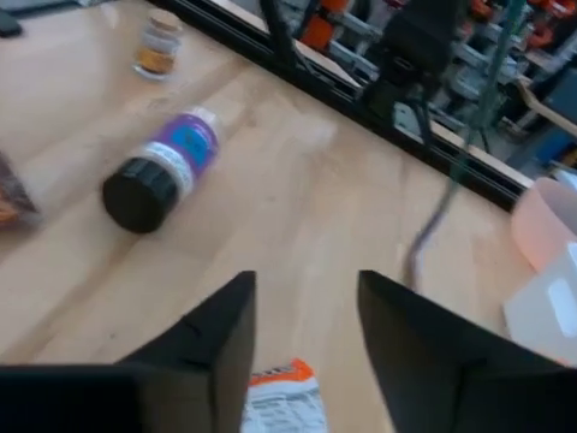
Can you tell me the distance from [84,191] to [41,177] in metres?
0.03

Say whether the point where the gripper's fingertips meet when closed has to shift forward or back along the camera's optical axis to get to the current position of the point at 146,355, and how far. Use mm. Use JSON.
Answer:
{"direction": "back", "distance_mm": 50}

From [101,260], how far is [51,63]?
22.0 centimetres

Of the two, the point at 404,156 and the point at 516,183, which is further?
the point at 516,183

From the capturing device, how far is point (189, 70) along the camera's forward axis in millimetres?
437

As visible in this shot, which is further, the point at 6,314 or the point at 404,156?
the point at 404,156

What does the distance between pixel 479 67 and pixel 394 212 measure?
71.20 inches

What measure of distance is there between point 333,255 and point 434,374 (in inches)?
10.19

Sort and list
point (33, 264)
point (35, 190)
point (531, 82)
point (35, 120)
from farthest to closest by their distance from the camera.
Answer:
point (531, 82) > point (35, 120) > point (35, 190) > point (33, 264)

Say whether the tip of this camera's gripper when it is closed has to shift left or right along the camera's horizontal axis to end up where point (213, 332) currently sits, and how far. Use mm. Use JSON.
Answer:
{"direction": "left", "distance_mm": 18}

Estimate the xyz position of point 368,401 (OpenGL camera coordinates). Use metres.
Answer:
(0.049, -0.115, -0.243)

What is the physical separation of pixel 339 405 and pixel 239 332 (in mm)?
184

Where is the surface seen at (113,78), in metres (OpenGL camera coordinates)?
(-0.166, 0.131, -0.359)

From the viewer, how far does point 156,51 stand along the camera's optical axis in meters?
0.37

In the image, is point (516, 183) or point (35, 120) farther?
point (516, 183)

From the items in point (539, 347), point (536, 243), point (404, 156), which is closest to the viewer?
point (539, 347)

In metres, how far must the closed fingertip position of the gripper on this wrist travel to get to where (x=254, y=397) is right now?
0.10

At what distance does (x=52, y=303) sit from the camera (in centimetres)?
19.6

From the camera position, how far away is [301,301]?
0.903 feet

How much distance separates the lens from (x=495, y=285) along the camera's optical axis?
1.341 feet

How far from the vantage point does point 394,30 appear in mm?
472

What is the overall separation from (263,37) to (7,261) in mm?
452

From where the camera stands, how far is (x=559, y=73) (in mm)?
1853

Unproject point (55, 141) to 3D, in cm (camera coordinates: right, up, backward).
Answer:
(-17.0, 5.5, -27.4)

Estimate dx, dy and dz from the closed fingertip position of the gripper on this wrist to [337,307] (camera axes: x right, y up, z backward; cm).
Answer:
(3.0, -4.7, -17.7)

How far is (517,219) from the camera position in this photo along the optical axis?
0.49 metres

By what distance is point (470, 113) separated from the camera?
203.0cm
